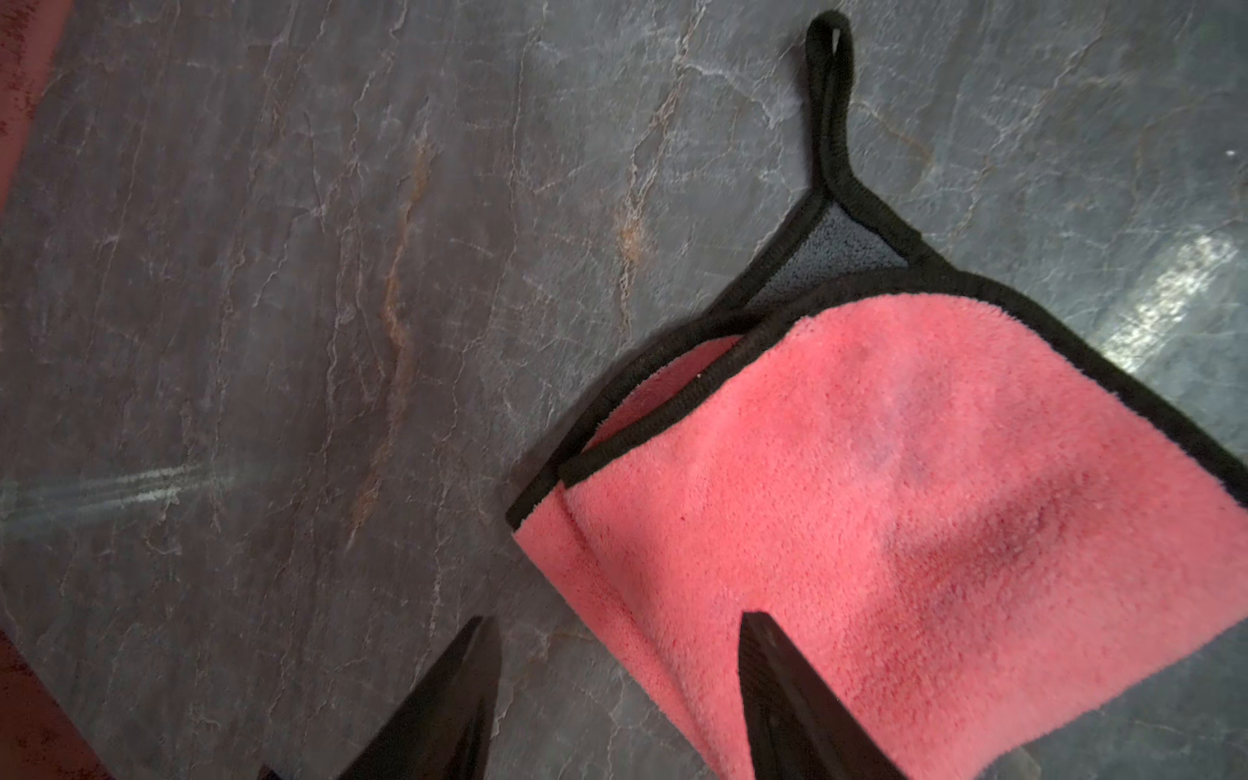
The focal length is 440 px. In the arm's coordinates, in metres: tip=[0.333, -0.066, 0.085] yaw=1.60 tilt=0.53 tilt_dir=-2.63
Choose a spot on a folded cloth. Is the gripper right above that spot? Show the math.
Folded cloth: pixel (911, 506)
Spot straight below the gripper: (662, 543)
Gap right in the picture: about 0.077 m
Gap up in the picture: about 0.014 m
Picture right, in the arm's axes = (cos(yaw), sin(yaw)) = (cos(1.60), sin(1.60)) = (-0.029, 1.000)
Picture up, in the arm's axes = (-sin(yaw), cos(yaw)) = (-1.000, -0.029)
Move = gap right * picture right + gap up * picture up = 0.077 * (-0.029, 1.000) + 0.014 * (-1.000, -0.029) = (-0.016, 0.077) m
New position = tip + move = (0.333, -0.066) + (-0.016, 0.077) = (0.317, 0.011) m
Length of the move = sqrt((-0.016)^2 + 0.077^2) = 0.079 m
Lined up (within 0.02 m)? 0.079 >= 0.02, so no
